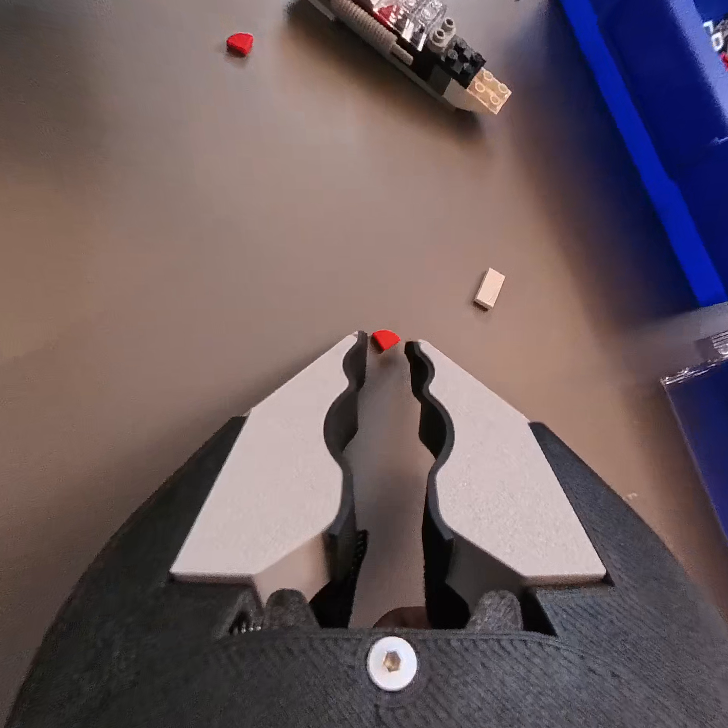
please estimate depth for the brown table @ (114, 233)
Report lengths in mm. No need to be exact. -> 150 millimeters
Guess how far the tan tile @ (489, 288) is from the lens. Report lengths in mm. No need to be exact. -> 168 millimeters
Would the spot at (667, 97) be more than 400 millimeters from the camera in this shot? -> No
